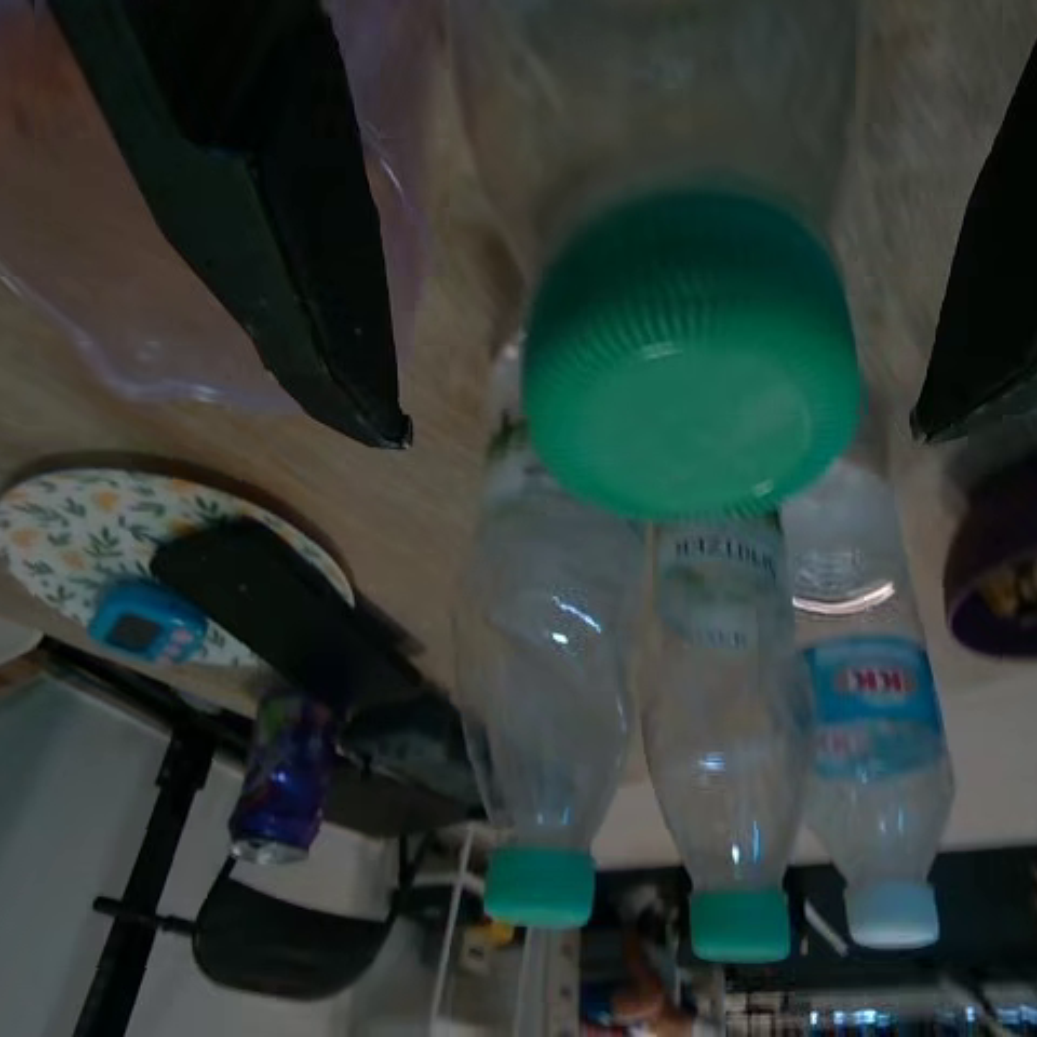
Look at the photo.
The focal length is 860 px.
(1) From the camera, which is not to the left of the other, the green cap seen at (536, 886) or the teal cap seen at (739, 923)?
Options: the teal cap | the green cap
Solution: the teal cap
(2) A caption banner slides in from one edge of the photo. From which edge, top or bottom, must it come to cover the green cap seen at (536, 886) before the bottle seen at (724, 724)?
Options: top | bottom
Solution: bottom
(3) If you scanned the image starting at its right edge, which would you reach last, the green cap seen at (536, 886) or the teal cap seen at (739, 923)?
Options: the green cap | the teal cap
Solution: the green cap
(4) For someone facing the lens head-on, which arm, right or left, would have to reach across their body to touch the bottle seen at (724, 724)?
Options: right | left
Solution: right
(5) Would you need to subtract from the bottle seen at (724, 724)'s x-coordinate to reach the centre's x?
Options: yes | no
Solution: yes
